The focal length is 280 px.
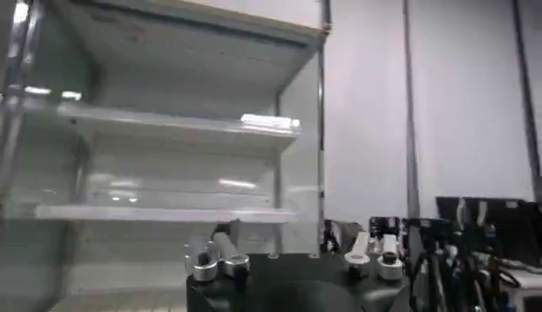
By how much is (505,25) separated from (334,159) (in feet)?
6.957

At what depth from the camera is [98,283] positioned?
116.5 cm

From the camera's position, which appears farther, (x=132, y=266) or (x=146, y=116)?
(x=132, y=266)

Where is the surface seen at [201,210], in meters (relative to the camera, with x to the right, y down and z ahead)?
(-0.248, 0.179, 0.980)

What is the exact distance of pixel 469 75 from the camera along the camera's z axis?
7.439 feet

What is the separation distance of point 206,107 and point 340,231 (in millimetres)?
904

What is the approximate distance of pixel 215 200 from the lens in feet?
4.536

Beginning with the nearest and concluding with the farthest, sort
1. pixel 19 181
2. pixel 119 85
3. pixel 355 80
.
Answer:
pixel 19 181, pixel 119 85, pixel 355 80

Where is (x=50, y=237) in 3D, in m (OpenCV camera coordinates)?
(-0.820, 0.289, 1.025)

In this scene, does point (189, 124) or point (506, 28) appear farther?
point (506, 28)

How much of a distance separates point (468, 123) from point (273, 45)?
1.893 metres

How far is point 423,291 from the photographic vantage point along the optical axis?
59.46 inches

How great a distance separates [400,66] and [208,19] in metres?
1.634

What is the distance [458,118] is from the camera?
7.178 ft

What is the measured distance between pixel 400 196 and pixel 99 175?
1.844 meters

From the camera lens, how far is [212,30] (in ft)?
3.505

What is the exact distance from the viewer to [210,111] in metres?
1.468

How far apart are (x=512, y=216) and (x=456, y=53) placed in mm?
1384

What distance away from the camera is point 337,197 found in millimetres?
1779

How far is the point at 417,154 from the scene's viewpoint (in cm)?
204.0

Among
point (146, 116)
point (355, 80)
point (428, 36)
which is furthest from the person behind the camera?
point (428, 36)

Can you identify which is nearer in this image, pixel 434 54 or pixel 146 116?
pixel 146 116

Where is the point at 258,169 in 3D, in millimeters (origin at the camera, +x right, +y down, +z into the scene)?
(-69, 54, 1472)
